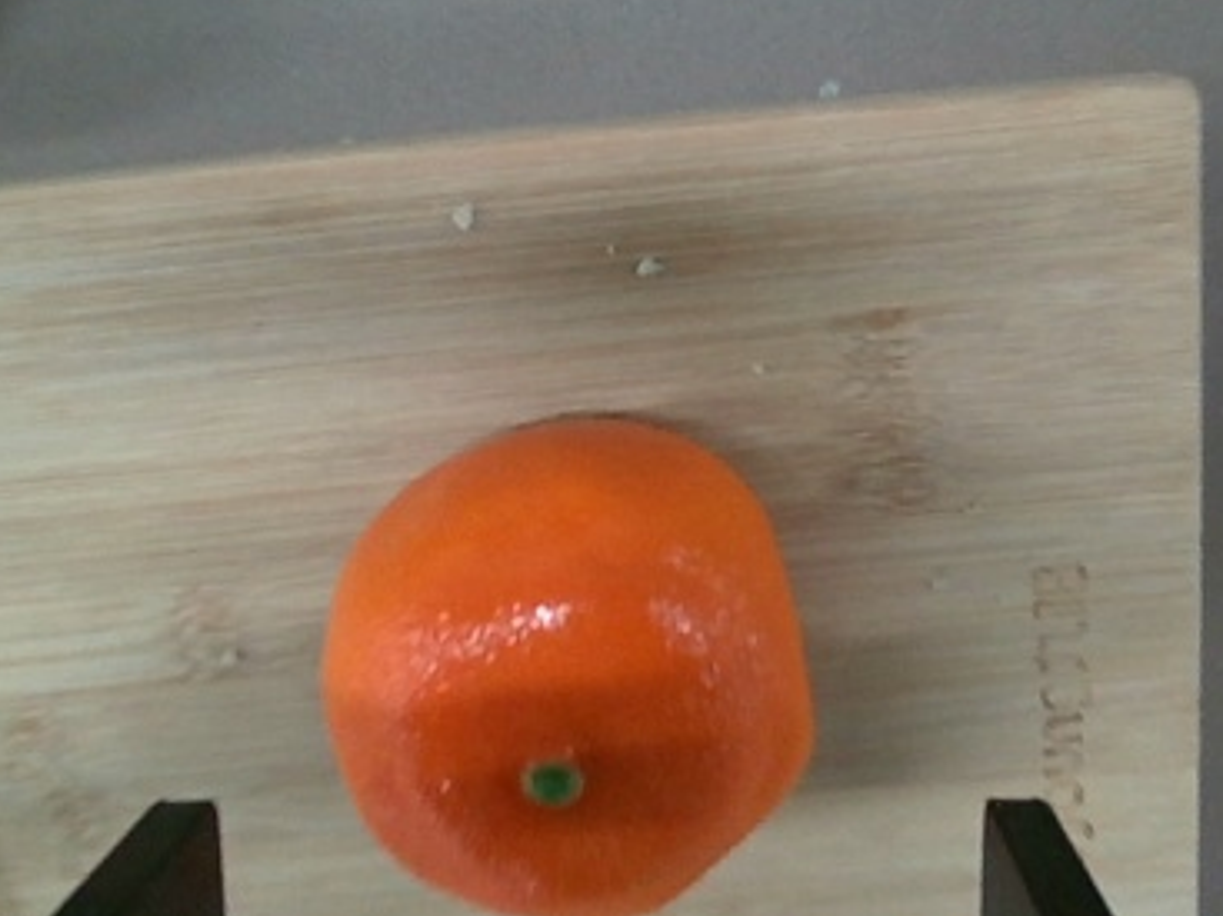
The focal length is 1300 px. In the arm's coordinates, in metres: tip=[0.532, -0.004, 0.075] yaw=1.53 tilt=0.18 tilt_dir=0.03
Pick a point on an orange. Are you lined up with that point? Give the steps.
Orange: at (561, 661)
Where the gripper would land: (609, 785)
Error right in the image ≈ -0.007 m
Error up in the image ≈ 0.017 m
Image right, in the arm's axes = (cos(yaw), sin(yaw)) = (cos(1.53), sin(1.53)) = (0.041, 0.999)
Image up, in the arm's axes = (-sin(yaw), cos(yaw)) = (-0.999, 0.041)
Move = error right × image right + error up × image up = -0.007 × (0.041, 0.999) + 0.017 × (-0.999, 0.041) = (-0.017, -0.006) m
New position = tip + move = (0.532, -0.004) + (-0.017, -0.006) = (0.515, -0.010) m
Length of the move = √((-0.017)² + (-0.006)²) = 0.018 m
Lined up (within 0.02 m)? 0.018 < 0.02, so yes
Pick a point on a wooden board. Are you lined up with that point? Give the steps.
Wooden board: at (138, 394)
Where the gripper would land: (609, 785)
Error right in the image ≈ -0.081 m
Error up in the image ≈ 0.039 m
Image right, in the arm's axes = (cos(yaw), sin(yaw)) = (cos(1.53), sin(1.53)) = (0.041, 0.999)
Image up, in the arm's axes = (-sin(yaw), cos(yaw)) = (-0.999, 0.041)
Move = error right × image right + error up × image up = -0.081 × (0.041, 0.999) + 0.039 × (-0.999, 0.041) = (-0.042, -0.079) m
New position = tip + move = (0.532, -0.004) + (-0.042, -0.079) = (0.490, -0.083) m
Length of the move = √((-0.042)² + (-0.079)²) = 0.089 m
Lined up (within 0.02 m)? 0.089 ≥ 0.02, so no
